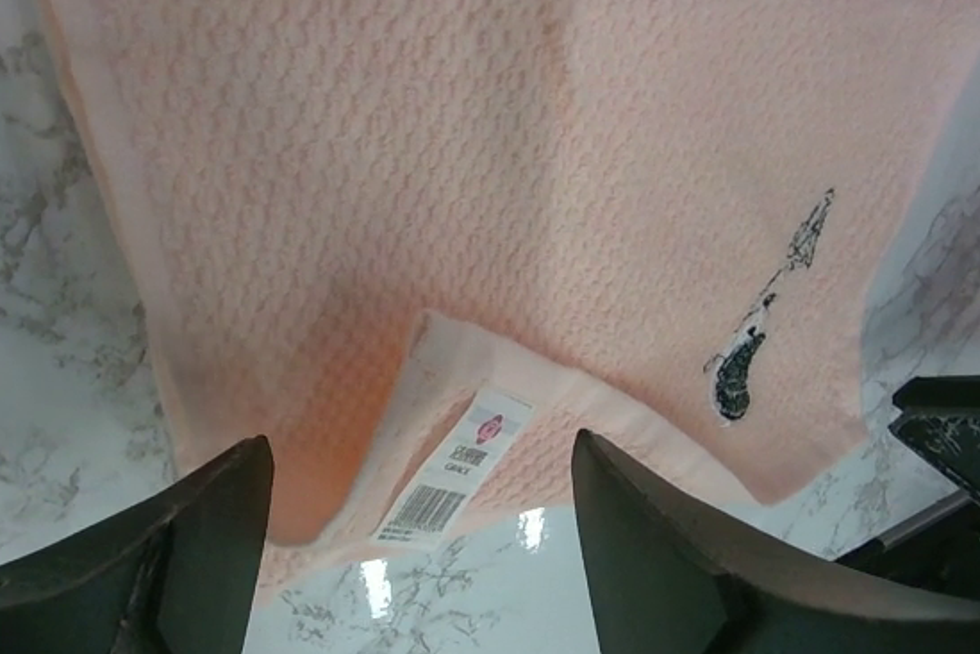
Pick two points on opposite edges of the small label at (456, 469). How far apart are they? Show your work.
Actual span ≈ 4.9 cm
Edge pixels: (400, 544), (510, 397)
Span in the image = √((510 − 400)² + (544 − 397)²) = 184 px
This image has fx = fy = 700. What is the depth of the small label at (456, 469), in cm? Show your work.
Depth = focal length × actual span / span in the image = 700 × 4.9 / 184 = 18.6 cm
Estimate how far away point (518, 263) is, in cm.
18.5
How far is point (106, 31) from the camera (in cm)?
11.4
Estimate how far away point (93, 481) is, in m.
0.162
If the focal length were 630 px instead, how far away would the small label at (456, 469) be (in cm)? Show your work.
Depth = focal length × actual span / span in the image = 630 × 4.9 / 184 = 16.8 cm
